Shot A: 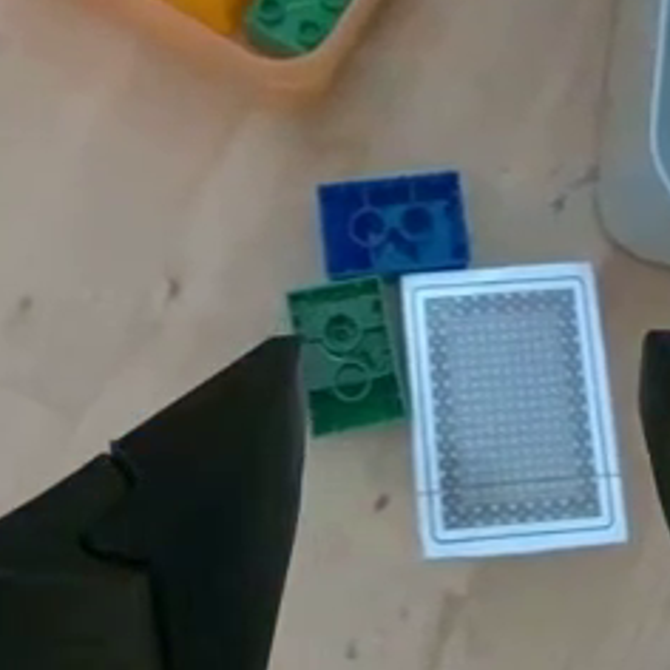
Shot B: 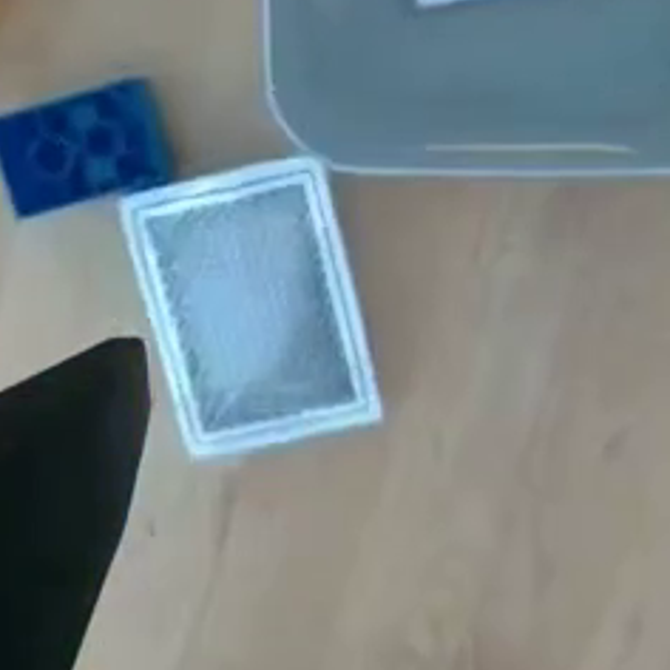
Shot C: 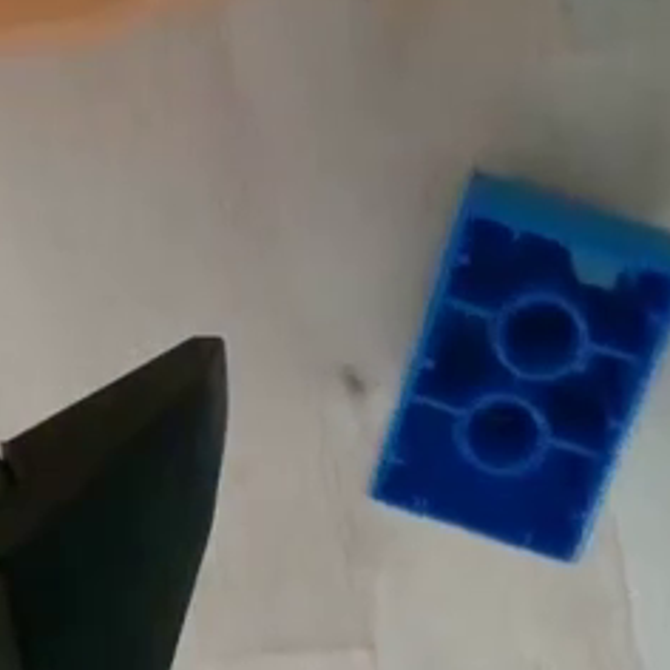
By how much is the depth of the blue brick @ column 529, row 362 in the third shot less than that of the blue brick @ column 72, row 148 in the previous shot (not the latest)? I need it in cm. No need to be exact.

15 centimeters.

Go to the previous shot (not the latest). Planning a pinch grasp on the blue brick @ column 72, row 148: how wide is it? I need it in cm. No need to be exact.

3 centimeters.

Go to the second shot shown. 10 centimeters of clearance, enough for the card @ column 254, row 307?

Yep.

